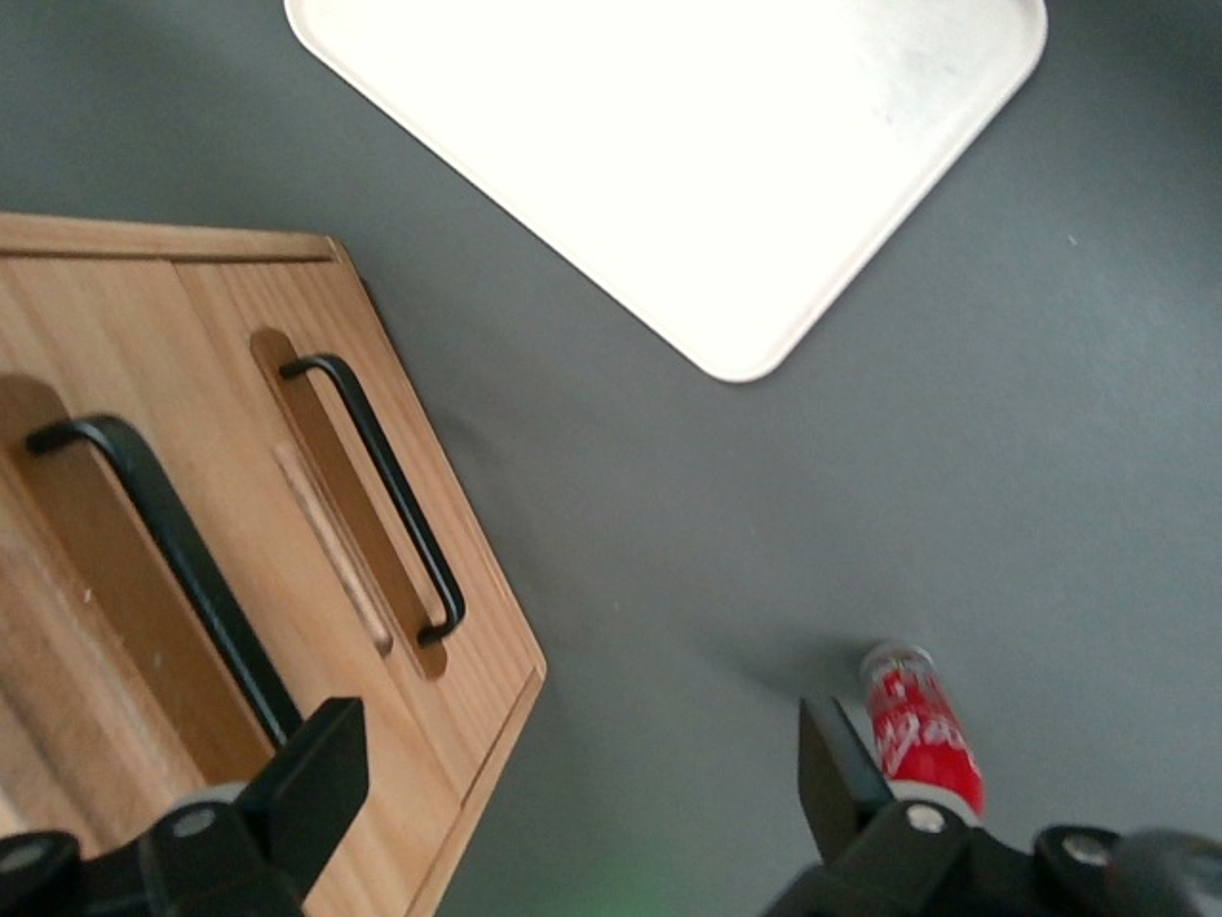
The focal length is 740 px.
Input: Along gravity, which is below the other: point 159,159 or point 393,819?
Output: point 159,159
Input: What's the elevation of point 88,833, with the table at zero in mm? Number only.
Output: 330
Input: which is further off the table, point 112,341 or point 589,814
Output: point 112,341
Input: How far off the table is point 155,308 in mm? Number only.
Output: 195
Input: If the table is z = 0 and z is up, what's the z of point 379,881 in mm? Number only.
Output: 245
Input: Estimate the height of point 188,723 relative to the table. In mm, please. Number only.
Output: 288
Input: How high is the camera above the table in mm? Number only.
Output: 479
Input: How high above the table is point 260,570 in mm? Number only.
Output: 216
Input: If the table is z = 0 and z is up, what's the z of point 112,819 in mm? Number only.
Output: 323
